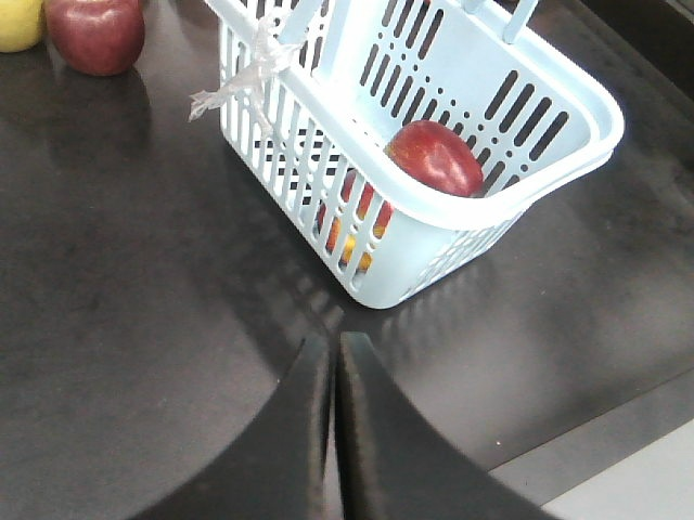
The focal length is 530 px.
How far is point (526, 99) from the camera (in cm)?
57.6
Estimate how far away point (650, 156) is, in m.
0.594
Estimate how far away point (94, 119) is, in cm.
44.6
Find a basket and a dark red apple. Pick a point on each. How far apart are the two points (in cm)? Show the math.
Basket: pixel (538, 127), depth ≈ 39.2 cm
Dark red apple: pixel (432, 154), depth ≈ 40.4 cm
Gap in the image plane ≈ 7.7 cm
Depth gap = 40.4 − 39.2 = 1.2 cm
Total distance = √(gap in the image plane² + depth gap²) = √(7.7² + 1.2²) = 7.8 cm
